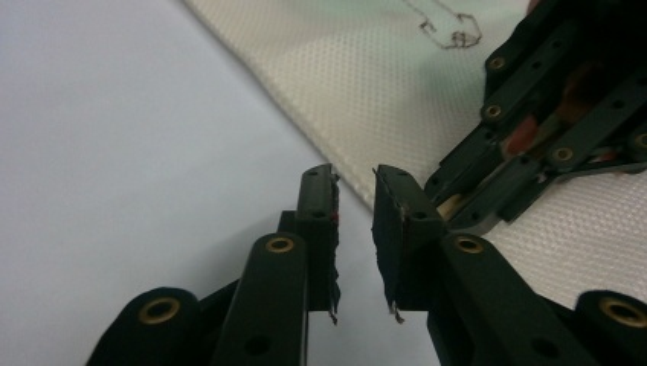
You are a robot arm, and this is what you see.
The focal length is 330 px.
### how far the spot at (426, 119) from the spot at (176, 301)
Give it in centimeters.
roughly 16.1cm

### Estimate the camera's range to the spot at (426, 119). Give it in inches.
7.2in or so.

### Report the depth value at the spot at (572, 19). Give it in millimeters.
I'd estimate 132mm.

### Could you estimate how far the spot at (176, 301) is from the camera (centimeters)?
I'd estimate 5.7cm.

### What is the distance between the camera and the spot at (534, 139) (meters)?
Around 0.148m.

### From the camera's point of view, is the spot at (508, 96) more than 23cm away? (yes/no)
no

